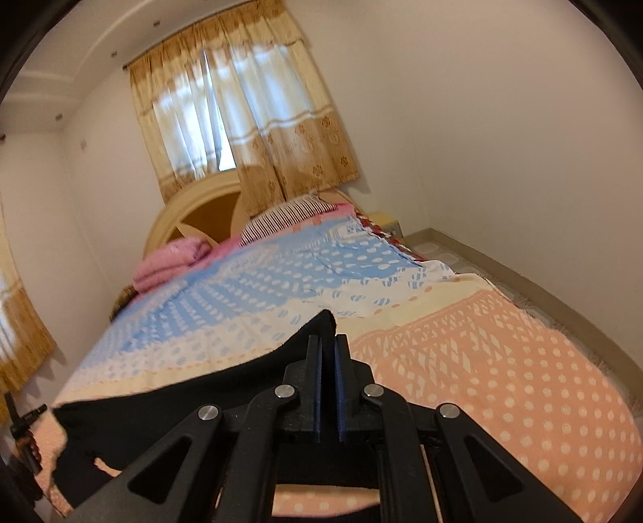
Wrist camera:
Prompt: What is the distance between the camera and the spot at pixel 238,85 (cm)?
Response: Roughly 134.5 cm.

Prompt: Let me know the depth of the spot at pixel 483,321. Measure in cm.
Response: 28.2 cm or so.

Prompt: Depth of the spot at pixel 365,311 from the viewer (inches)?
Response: It's roughly 17.0 in from the lens.

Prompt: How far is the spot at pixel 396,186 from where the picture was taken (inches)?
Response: Its depth is about 72.1 in.

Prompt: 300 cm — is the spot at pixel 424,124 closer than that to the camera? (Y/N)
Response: Y

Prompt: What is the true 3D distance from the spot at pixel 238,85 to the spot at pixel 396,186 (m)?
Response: About 1.489 m.

